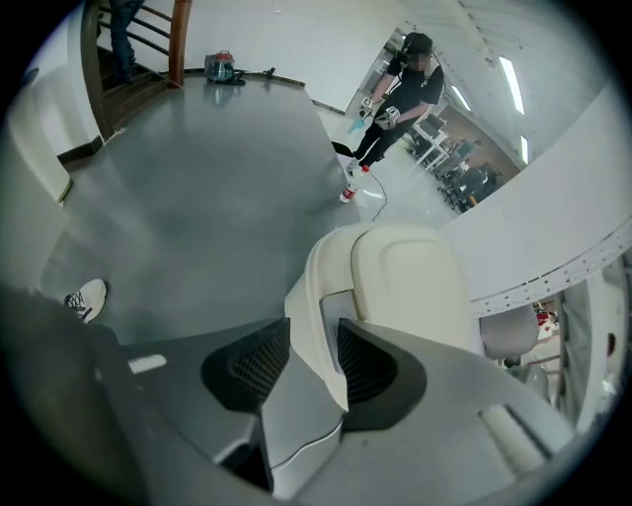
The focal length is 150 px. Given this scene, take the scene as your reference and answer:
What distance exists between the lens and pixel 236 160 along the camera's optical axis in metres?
0.67

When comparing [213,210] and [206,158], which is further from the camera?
[206,158]

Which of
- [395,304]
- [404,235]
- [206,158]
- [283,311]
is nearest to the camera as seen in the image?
[395,304]

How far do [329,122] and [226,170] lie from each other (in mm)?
2812

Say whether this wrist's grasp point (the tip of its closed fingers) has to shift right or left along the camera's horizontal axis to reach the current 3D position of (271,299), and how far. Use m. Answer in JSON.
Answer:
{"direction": "left", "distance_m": 0.139}

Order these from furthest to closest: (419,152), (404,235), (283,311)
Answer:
(419,152) → (283,311) → (404,235)

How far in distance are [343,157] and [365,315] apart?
4.710ft

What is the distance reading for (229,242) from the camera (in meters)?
0.50

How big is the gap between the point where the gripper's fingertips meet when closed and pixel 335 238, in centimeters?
8.4

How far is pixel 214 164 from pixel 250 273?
60.0 cm

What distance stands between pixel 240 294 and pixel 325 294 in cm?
41.3

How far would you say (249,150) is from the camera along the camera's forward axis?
0.73m

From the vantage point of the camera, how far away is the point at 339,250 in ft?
0.48

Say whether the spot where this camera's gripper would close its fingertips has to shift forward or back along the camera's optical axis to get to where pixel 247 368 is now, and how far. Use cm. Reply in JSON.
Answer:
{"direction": "back", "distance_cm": 4.5}

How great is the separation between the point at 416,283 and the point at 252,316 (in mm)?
455

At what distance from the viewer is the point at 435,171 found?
10.907ft

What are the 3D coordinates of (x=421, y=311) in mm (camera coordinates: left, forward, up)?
(-114, 133, -69)

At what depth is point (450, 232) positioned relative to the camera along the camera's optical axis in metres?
2.28

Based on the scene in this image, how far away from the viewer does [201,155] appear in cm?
60.8

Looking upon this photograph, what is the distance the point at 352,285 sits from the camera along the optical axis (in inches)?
5.21

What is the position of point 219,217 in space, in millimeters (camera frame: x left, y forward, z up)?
(375, 521, 118)

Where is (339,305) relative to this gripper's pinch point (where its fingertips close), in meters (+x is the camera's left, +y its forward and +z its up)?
(-0.029, 0.022, 0.000)

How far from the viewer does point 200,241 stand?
18.09 inches

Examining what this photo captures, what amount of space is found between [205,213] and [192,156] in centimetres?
42.6

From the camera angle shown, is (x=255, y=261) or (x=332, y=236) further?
(x=255, y=261)

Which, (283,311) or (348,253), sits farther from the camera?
(283,311)

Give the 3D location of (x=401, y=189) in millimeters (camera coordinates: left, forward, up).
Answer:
(-1407, 2133, 955)
